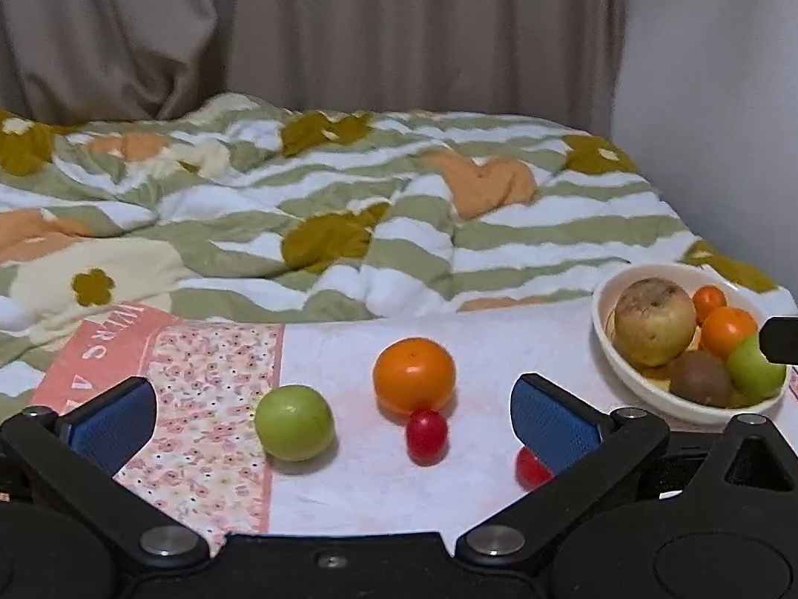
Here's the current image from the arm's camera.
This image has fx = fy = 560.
Would you say the large loose orange at <413, 378> or the green-striped flowered quilt at <259, 214> is farther from the camera? Return JSON.
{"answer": "green-striped flowered quilt"}
To grasp the round green apple at <294, 421>, what opening width is needed in mm? Return JSON.
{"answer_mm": 50}
Let me know the depth of the round green apple at <294, 421>. (Unit: mm) Return JSON.
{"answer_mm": 338}
